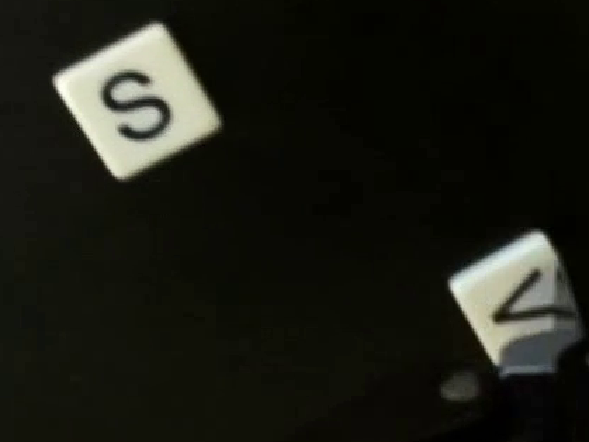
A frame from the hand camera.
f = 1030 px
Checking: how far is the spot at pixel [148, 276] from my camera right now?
~177mm.
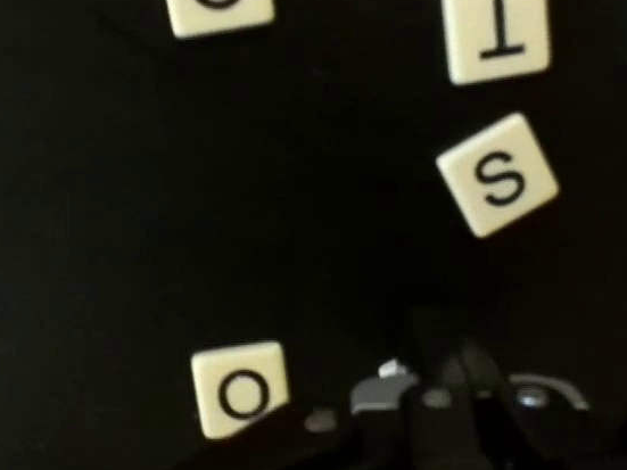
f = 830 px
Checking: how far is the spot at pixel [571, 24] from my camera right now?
~164mm.
